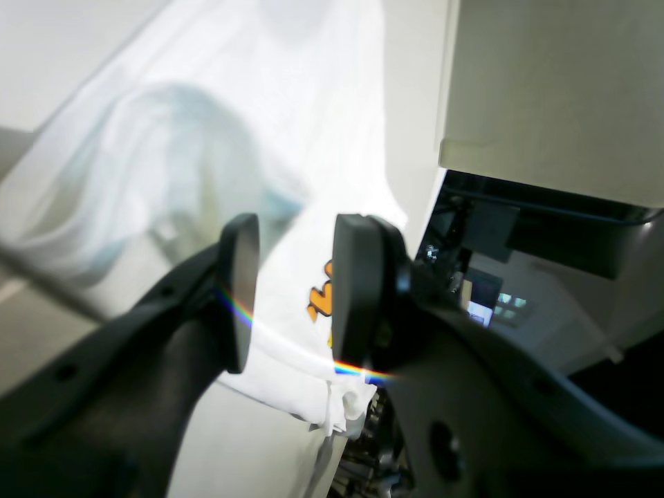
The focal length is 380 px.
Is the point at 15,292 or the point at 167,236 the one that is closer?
the point at 15,292

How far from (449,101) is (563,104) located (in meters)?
0.173

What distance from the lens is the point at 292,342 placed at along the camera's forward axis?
32.9 centimetres

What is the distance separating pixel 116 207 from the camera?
136mm

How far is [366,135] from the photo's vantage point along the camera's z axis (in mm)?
365

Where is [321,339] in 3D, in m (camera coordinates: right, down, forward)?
(-0.012, 0.096, 0.399)

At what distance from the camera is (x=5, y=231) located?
103mm

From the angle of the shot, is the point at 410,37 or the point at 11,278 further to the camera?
the point at 410,37

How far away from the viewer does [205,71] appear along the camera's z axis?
0.524 ft

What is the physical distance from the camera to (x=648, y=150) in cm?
61.9

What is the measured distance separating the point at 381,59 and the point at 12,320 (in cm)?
34.4

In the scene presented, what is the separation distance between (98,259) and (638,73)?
71.2 cm

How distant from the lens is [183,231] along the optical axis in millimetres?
171

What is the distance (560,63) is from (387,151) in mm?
348

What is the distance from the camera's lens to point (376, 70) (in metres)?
0.348

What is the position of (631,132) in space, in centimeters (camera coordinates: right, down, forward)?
(46.2, -18.1, 61.2)

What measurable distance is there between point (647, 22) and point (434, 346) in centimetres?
66.3

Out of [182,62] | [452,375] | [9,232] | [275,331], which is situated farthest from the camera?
[275,331]

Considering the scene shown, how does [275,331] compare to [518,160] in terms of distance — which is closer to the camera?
[275,331]

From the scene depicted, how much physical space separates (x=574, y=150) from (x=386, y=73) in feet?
1.509

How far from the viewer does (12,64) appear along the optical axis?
3.75 inches

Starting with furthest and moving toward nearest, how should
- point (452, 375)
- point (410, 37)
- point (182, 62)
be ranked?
1. point (410, 37)
2. point (182, 62)
3. point (452, 375)

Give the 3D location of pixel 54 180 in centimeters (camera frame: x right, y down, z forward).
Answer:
(-8.8, -2.2, 11.3)
